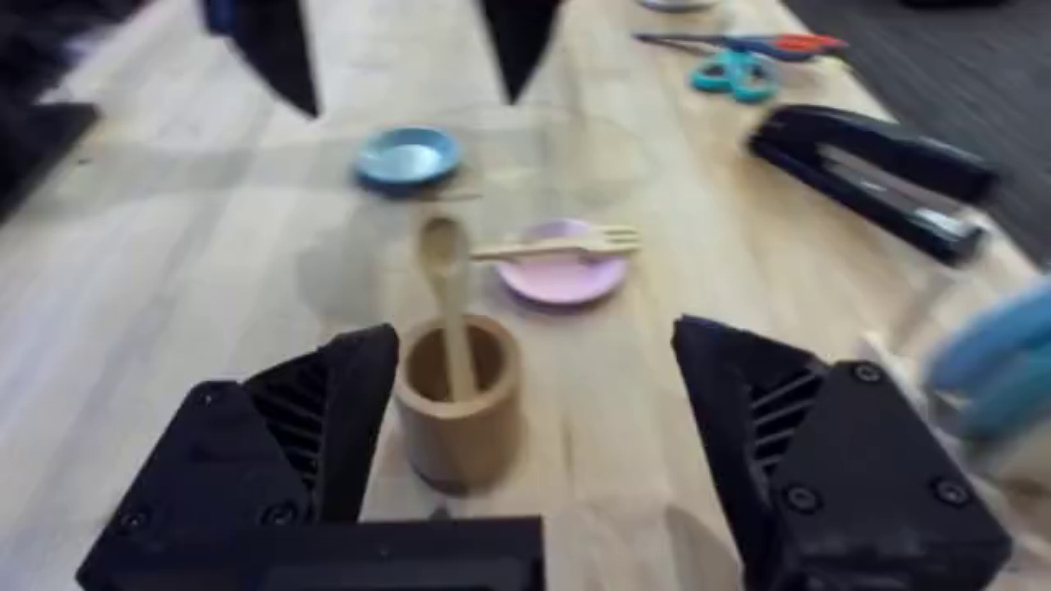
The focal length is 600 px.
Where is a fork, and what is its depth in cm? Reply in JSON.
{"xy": [611, 240], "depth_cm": 38.7}
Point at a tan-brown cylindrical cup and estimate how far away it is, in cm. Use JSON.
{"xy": [462, 434], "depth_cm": 25.4}
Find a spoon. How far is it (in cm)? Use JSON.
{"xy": [444, 235], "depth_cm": 25.8}
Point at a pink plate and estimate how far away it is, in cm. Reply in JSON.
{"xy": [564, 279], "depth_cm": 36.1}
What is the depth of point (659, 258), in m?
0.385
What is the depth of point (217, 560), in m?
0.097
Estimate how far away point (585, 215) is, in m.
0.411
